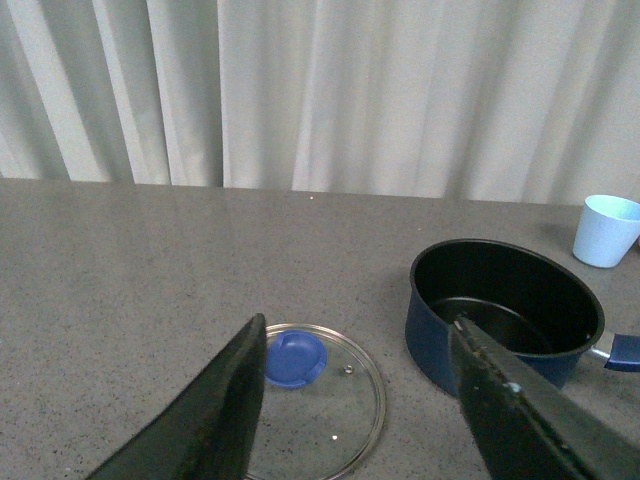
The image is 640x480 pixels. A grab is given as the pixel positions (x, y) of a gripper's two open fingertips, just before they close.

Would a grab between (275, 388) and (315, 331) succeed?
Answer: No

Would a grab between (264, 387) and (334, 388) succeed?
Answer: Yes

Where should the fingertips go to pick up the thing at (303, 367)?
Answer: [[260, 379], [338, 379]]

